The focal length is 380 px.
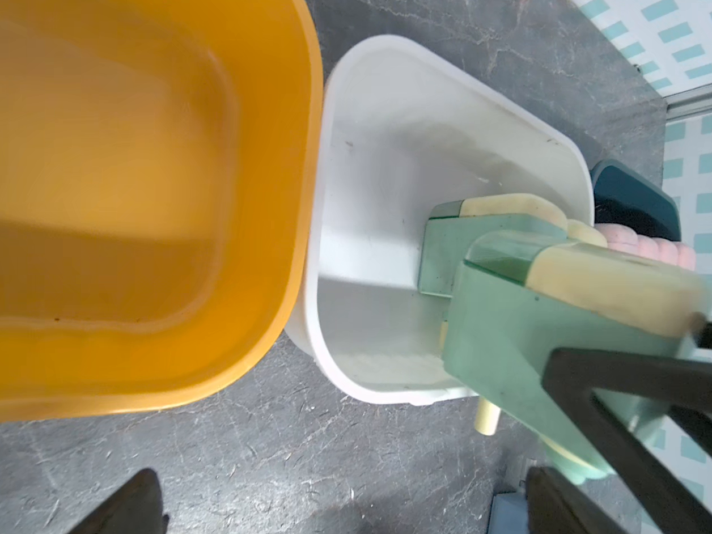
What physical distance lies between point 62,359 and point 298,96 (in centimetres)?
13.3

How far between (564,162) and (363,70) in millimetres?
188

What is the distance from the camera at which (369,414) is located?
0.26 metres

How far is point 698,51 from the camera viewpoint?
551mm

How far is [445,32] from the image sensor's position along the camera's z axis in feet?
1.00

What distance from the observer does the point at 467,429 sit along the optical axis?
323 mm

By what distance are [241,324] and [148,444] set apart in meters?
0.08

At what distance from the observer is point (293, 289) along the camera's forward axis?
15.2cm

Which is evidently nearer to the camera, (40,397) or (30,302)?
(40,397)

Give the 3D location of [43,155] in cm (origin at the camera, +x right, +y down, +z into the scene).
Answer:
(-12.7, -4.2, 14.9)

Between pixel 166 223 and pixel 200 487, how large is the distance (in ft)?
0.41

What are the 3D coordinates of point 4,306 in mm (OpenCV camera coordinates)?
(-138, 15, 142)

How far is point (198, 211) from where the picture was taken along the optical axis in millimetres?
186

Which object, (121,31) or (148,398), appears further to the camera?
(121,31)

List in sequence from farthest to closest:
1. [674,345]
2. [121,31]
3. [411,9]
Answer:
[411,9] → [121,31] → [674,345]

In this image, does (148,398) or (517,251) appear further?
(517,251)

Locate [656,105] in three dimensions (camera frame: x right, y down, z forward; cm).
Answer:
(44.4, -22.3, 59.1)

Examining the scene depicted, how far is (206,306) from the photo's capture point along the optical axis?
18.2 cm

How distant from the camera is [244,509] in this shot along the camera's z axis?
0.20 meters

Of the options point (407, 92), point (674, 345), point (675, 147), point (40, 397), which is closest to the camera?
point (40, 397)

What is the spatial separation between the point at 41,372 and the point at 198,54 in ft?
0.48

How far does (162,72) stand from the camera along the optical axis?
17.6 centimetres

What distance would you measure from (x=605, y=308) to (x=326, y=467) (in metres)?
0.18
